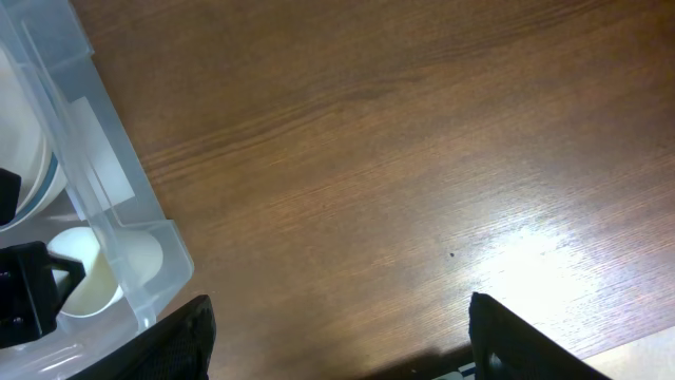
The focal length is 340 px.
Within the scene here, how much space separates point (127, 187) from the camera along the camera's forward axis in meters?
0.39

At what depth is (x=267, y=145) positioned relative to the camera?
39.0 cm

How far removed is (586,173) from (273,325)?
1.326ft

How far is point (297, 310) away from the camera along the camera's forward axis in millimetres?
402

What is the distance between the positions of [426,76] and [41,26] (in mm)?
432

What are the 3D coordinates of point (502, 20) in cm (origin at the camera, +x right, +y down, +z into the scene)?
(18.8, -18.9, 38.0)

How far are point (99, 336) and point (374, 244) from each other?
0.35 m

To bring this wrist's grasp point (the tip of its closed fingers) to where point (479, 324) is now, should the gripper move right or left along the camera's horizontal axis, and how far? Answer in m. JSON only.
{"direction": "right", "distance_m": 0.038}

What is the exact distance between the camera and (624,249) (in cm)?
39.5

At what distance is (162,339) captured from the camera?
0.07m

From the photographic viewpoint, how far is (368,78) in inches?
15.15

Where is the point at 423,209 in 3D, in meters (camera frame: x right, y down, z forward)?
(0.102, 0.024, 0.394)

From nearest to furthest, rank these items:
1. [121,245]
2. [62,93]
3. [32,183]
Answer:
1. [121,245]
2. [32,183]
3. [62,93]

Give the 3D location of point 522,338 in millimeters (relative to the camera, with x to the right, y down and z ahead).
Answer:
(38, 30, 69)

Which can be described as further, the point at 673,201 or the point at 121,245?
the point at 673,201

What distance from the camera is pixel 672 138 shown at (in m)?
0.39

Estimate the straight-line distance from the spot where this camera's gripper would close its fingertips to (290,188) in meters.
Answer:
0.30

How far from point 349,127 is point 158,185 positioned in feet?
0.75

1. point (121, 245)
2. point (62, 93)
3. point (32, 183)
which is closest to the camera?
point (121, 245)

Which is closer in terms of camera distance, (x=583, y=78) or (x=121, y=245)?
(x=121, y=245)

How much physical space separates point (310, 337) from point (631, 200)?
406 millimetres

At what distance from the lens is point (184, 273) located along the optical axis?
1.278ft

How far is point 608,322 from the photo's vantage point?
0.40 m

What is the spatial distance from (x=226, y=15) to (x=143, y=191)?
0.723 ft

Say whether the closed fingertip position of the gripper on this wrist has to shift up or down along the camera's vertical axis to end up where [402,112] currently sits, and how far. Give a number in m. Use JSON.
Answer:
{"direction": "up", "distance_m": 0.121}

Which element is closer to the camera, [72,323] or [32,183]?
[32,183]

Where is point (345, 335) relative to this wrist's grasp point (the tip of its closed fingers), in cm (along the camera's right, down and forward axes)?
(1.3, 13.8, 30.9)
